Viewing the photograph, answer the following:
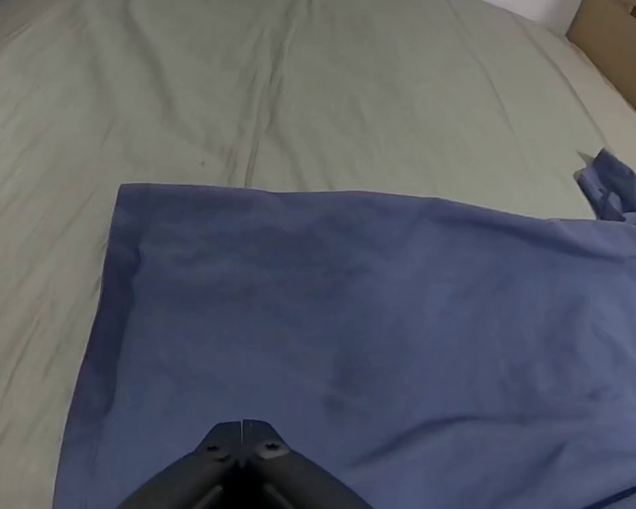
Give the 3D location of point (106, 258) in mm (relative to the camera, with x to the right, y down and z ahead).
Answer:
(-126, 2, 205)

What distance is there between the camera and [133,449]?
0.495 feet

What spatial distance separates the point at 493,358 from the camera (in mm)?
227

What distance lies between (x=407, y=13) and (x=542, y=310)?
539 millimetres

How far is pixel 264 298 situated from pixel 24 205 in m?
0.19

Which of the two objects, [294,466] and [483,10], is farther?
[483,10]

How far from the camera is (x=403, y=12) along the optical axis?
1.839ft

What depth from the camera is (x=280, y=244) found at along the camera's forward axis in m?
0.24

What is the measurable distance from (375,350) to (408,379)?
0.083ft

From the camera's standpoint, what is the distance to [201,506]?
0.220ft

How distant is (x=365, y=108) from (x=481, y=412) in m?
0.27

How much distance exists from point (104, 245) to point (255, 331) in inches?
4.33

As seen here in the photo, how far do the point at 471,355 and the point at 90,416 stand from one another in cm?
22.1

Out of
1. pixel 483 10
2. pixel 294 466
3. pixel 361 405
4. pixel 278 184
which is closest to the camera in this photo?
pixel 294 466

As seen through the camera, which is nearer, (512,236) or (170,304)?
(170,304)

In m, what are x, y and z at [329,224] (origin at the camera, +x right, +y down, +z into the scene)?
(0.008, -0.020, 0.256)

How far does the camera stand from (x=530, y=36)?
0.71 m

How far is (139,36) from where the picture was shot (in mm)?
368

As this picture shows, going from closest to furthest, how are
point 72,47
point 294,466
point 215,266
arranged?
point 294,466
point 215,266
point 72,47

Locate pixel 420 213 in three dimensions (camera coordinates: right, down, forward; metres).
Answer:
(0.077, -0.031, 0.281)

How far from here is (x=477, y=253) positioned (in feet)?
0.90

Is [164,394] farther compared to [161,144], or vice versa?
[161,144]

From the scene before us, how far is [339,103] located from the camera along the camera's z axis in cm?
34.3
